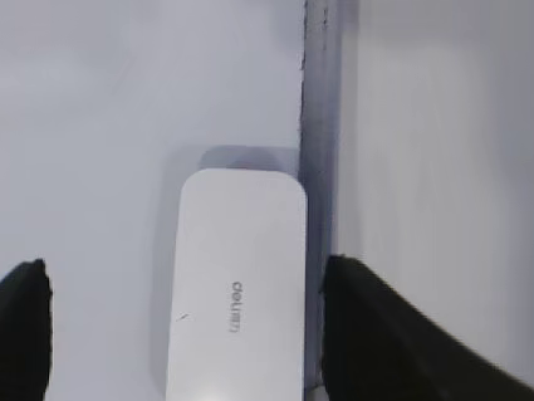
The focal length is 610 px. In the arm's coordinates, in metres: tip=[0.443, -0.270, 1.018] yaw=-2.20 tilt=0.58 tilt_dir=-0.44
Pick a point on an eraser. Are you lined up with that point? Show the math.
Eraser: at (236, 311)
Spot straight below the gripper: (220, 274)
Gap right in the picture ~ 0.007 m
Gap up in the picture ~ -0.017 m
Picture right, in the arm's axes = (cos(yaw), sin(yaw)) = (cos(-2.20), sin(-2.20)) = (-0.589, -0.808)
Picture up, in the arm's axes = (-sin(yaw), cos(yaw)) = (0.808, -0.589)
Move = gap right * picture right + gap up * picture up = 0.007 * (-0.589, -0.808) + (-0.017) * (0.808, -0.589) = (-0.018, 0.004) m
New position = tip + move = (0.443, -0.270) + (-0.018, 0.004) = (0.425, -0.266) m
Distance to move = sqrt((-0.018)**2 + 0.004**2) = 0.018 m
Lined up (within 0.02 m)? 0.018 < 0.02, so yes
